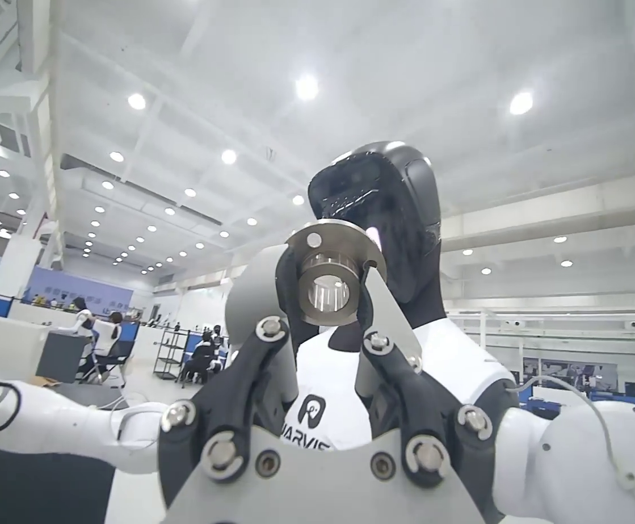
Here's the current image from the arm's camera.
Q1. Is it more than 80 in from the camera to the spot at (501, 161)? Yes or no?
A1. Yes

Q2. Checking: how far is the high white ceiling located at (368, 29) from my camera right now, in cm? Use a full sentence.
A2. The range from the camera to the high white ceiling located at (368, 29) is 346.5 cm.

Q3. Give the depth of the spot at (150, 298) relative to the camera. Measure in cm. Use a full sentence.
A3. From the viewpoint of this photo, the spot at (150, 298) is 696.6 cm away.

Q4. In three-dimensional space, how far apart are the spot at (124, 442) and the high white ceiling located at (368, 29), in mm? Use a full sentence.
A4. Measured point to point, the spot at (124, 442) and the high white ceiling located at (368, 29) are 4589 mm apart.

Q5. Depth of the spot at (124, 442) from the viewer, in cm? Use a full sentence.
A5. The distance between the lens and the spot at (124, 442) is 46.8 cm.

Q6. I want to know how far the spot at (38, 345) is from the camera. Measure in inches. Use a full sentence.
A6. In this image, the depth of the spot at (38, 345) is roughly 35.6 in.

